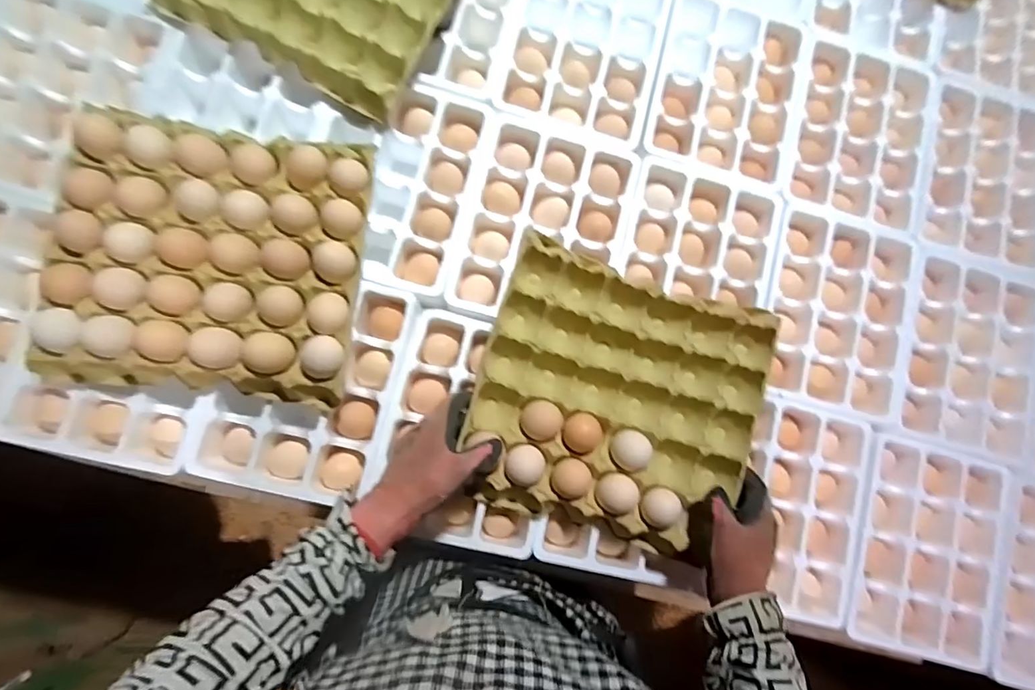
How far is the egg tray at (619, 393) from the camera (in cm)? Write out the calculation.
Opposite edges: (480, 358), (750, 452)
True span: about 31.0 cm
Apparent span = sqrt((750 - 480)^2 + (452 - 358)^2) = 286 px
Focal length: about 490 px
Distance = focal length * true span / apparent span = 490 * 31.0 / 286 = 53.1 cm
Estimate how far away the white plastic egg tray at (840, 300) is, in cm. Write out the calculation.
Opposite edges: (836, 222), (836, 404)
True span: about 22.9 cm
Apparent span = 404 - 222 = 182 px
Distance = focal length * true span / apparent span = 490 * 22.9 / 182 = 61.7 cm
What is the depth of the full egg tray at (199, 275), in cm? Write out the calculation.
Opposite edges: (48, 238), (359, 282)
True span: about 32.8 cm
Apparent span = sqrt((359 - 48)^2 + (282 - 238)^2) = 314 px
Distance = focal length * true span / apparent span = 490 * 32.8 / 314 = 51.2 cm
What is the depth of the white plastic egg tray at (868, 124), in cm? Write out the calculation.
Opposite edges: (873, 57), (847, 212)
True span: about 20.7 cm
Apparent span = sqrt((873 - 847)^2 + (212 - 57)^2) = 157 px
Distance = focal length * true span / apparent span = 490 * 20.7 / 157 = 64.6 cm
